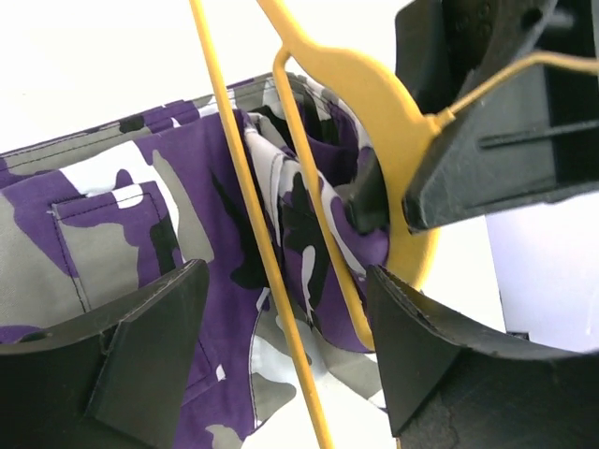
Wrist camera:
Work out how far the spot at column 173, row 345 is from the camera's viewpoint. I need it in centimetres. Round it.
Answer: about 11 centimetres
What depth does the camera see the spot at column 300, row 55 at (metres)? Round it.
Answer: about 0.16 metres
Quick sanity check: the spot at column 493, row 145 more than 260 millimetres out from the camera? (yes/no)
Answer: no
